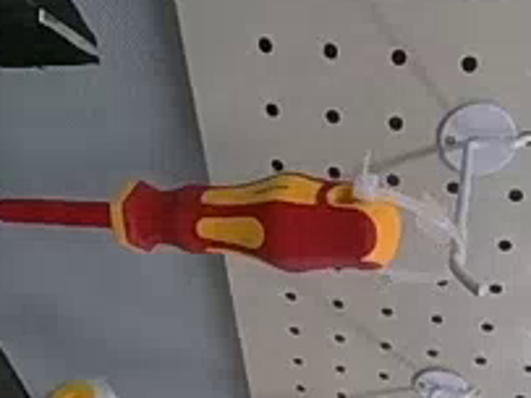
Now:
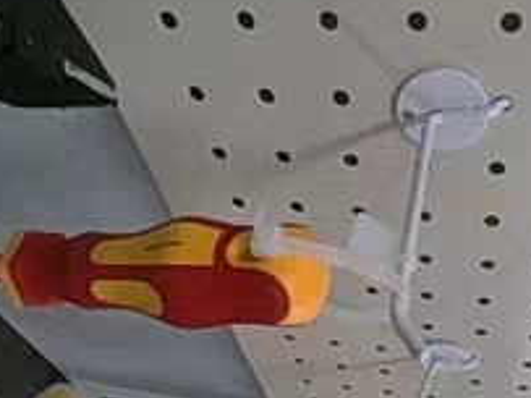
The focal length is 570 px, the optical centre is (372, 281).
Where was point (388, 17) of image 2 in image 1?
[447, 58]
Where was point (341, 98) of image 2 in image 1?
[395, 123]
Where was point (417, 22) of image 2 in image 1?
[468, 64]
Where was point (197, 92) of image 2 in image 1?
[273, 109]
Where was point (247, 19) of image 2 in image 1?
[331, 50]
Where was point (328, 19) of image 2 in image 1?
[398, 56]
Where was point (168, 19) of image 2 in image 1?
[265, 44]
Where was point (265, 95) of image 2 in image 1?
[331, 116]
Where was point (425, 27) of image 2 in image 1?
[474, 69]
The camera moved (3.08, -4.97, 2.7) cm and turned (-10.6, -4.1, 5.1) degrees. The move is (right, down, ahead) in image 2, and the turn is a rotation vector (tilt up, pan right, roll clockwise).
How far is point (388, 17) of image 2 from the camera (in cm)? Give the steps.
Match in image 1: (447, 58)
Lens distortion: small
With the camera's turn undone = (447, 58) rotated by (10.6, 4.1, -5.1) degrees = (471, -87)
Shift in y = -87 - 17 = -104 px
Pixels from centre = -87 - 281 = -368 px
Depth = (focal length · move down - pixels from centre · move ahead) / shift = (570 · (-4.97) - (-368) · 2.7) / (-104) = (-2832.9 - (-993.6)) / (-104) = -1839.3 / (-104) = 17.7 cm
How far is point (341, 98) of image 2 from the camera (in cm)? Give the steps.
Match in image 1: (395, 123)
Lens distortion: small
With the camera's turn undone = (395, 123) rotated by (10.6, 4.1, -5.1) degrees = (419, -3)
Shift in y = -3 - 98 = -101 px
Pixels from centre = -3 - 281 = -284 px
Depth = (focal length · move down - pixels from centre · move ahead) / shift = (570 · (-4.97) - (-284) · 2.7) / (-101) = (-2832.9 - (-766.8)) / (-101) = -2066.1 / (-101) = 20.5 cm
